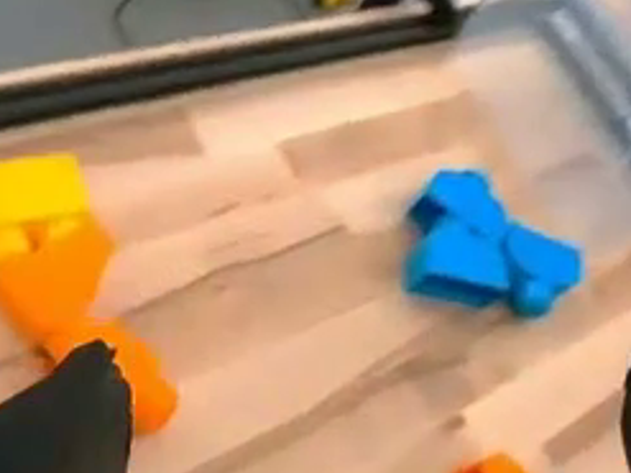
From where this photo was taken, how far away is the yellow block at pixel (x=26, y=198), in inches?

17.5 inches

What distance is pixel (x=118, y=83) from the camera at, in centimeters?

53.2 centimeters

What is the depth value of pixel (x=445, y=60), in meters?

0.703 meters

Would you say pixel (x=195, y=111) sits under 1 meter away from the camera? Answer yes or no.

yes

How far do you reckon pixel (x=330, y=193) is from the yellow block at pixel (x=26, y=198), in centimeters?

21.4 centimeters

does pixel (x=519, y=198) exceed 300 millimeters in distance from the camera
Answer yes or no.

yes

